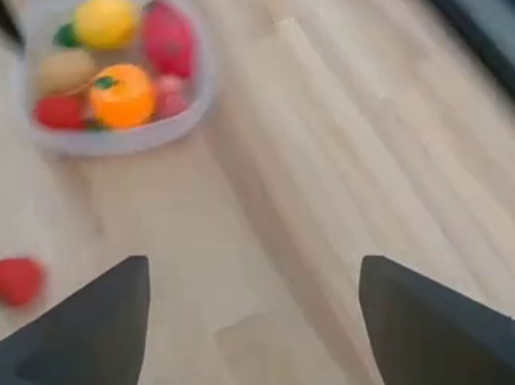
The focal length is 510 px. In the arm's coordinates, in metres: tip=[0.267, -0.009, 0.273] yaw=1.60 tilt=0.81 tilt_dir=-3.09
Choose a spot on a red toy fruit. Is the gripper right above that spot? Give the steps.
Red toy fruit: at (166, 37)
Going straight down, the gripper lands at: (238, 383)
Offset right in the picture ≈ -0.058 m
Offset up in the picture ≈ 0.278 m
Picture right, in the arm's axes = (cos(yaw), sin(yaw)) = (cos(1.60), sin(1.60)) = (-0.029, 1.000)
Picture up, in the arm's axes = (-sin(yaw), cos(yaw)) = (-1.000, -0.029)
Move = offset right × picture right + offset up × picture up = -0.058 × (-0.029, 1.000) + 0.278 × (-1.000, -0.029) = (-0.276, -0.066) m
Target = tip + move = (0.267, -0.009) + (-0.276, -0.066) = (-0.009, -0.075) m
Length of the move = √((-0.276)² + (-0.066)²) = 0.284 m
Lined up (within 0.02 m)? 0.284 ≥ 0.02, so no
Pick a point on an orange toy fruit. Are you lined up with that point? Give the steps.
Orange toy fruit: at (120, 95)
Going straight down, the gripper lands at: (238, 383)
Offset right in the picture ≈ -0.093 m
Offset up in the picture ≈ 0.214 m
Picture right, in the arm's axes = (cos(yaw), sin(yaw)) = (cos(1.60), sin(1.60)) = (-0.029, 1.000)
Picture up, in the arm's axes = (-sin(yaw), cos(yaw)) = (-1.000, -0.029)
Move = offset right × picture right + offset up × picture up = -0.093 × (-0.029, 1.000) + 0.214 × (-1.000, -0.029) = (-0.211, -0.099) m
Target = tip + move = (0.267, -0.009) + (-0.211, -0.099) = (0.056, -0.108) m
Length of the move = √((-0.211)² + (-0.099)²) = 0.233 m
Lined up (within 0.02 m)? 0.233 ≥ 0.02, so no
